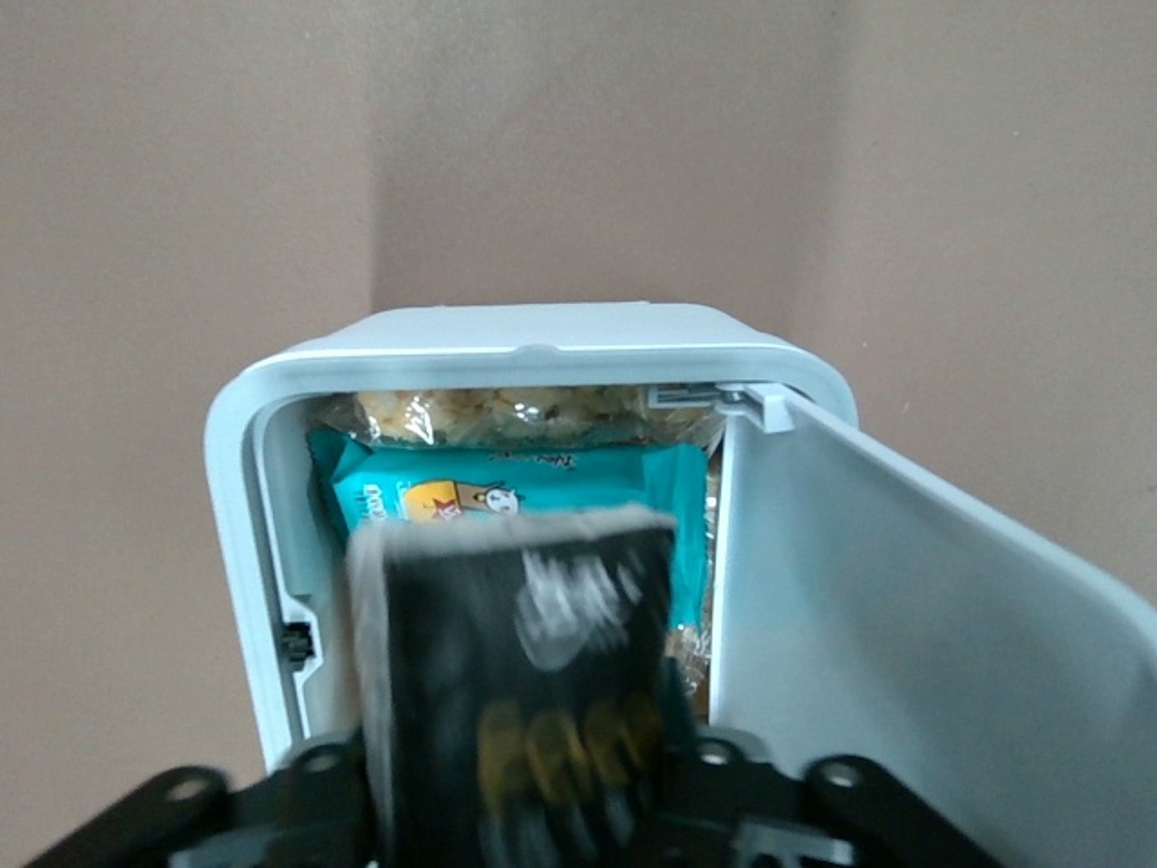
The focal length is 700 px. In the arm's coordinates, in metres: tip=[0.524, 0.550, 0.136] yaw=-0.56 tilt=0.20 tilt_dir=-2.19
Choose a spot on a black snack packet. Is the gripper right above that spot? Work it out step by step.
Black snack packet: pixel (516, 688)
Going straight down, the gripper lands at: (556, 481)
Offset right in the picture ≈ 0.001 m
Offset up in the picture ≈ 0.041 m, after correcting for the viewing angle (in raw pixels, the point is below the landing spot)
Picture right, in the arm's axes = (cos(yaw), sin(yaw)) = (cos(-0.56), sin(-0.56)) = (0.847, -0.531)
Picture up, in the arm's axes = (-sin(yaw), cos(yaw)) = (0.531, 0.847)
Move = offset right × picture right + offset up × picture up = 0.001 × (0.847, -0.531) + 0.041 × (0.531, 0.847) = (0.023, 0.034) m
Goal = tip + move = (0.524, 0.550) + (0.023, 0.034) = (0.547, 0.584) m
Distance to move = √(0.023² + 0.034²) = 0.041 m
Lined up (within 0.02 m)? 0.041 ≥ 0.02, so no
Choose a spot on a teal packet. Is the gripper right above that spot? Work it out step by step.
Teal packet: pixel (508, 487)
Going straight down, the gripper lands at: (556, 481)
Offset right in the picture ≈ -0.009 m
Offset up in the picture ≈ 0.037 m
Picture right, in the arm's axes = (cos(yaw), sin(yaw)) = (cos(-0.56), sin(-0.56)) = (0.847, -0.531)
Picture up, in the arm's axes = (-sin(yaw), cos(yaw)) = (0.531, 0.847)
Move = offset right × picture right + offset up × picture up = -0.009 × (0.847, -0.531) + 0.037 × (0.531, 0.847) = (0.012, 0.036) m
Goal = tip + move = (0.524, 0.550) + (0.012, 0.036) = (0.536, 0.586) m
Distance to move = √(0.012² + 0.036²) = 0.038 m
Lined up (within 0.02 m)? 0.038 ≥ 0.02, so no
